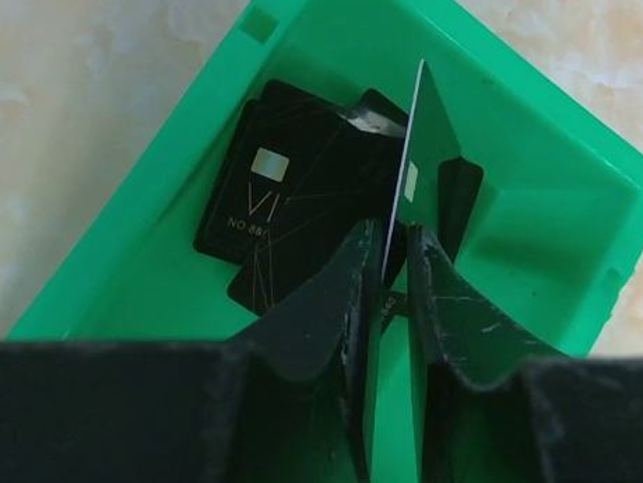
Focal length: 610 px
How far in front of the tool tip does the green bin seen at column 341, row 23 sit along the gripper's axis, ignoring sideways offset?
2.5 inches
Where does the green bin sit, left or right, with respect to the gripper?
left
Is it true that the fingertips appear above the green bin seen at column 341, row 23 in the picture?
no
